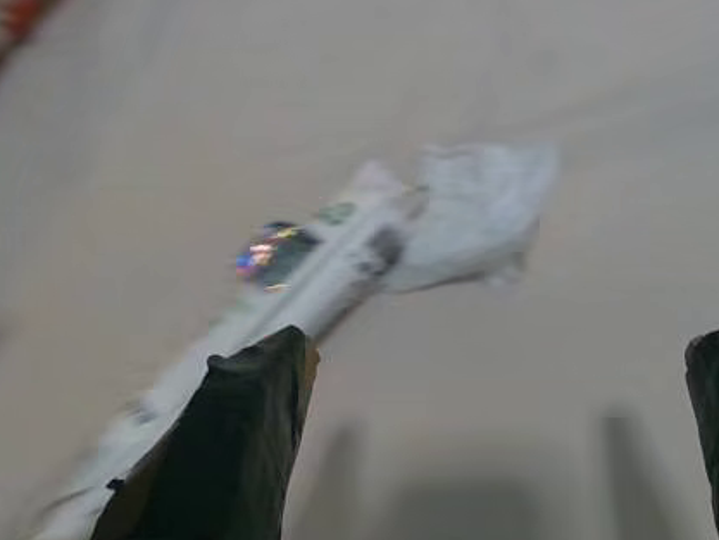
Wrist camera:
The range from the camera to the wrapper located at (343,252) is 226 millimeters.
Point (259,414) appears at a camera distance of 82 millimeters.
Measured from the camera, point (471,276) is 206 millimeters away.
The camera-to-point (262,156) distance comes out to 269 millimeters.
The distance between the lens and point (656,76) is 228 millimeters.
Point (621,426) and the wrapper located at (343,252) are 102 millimeters apart.
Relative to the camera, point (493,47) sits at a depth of 263 millimeters.
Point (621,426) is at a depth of 166 millimeters.
